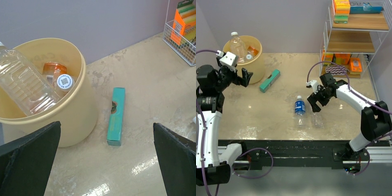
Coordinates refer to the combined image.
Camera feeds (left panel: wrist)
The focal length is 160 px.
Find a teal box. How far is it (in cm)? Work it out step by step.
Position in the image: (116, 116)
Opposite edges: (113, 146), (118, 87)
Span in pixels = √((118 - 113)² + (146 - 87)²) = 59 px
Real span ≈ 19.4 cm
Distance from the camera = focal length × real span / span in pixels = 160 × 19.4 / 59 = 52.6 cm
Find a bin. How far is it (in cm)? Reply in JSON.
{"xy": [75, 106], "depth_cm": 34.8}
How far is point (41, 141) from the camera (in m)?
0.108
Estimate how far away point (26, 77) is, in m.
0.351
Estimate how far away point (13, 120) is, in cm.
29.4
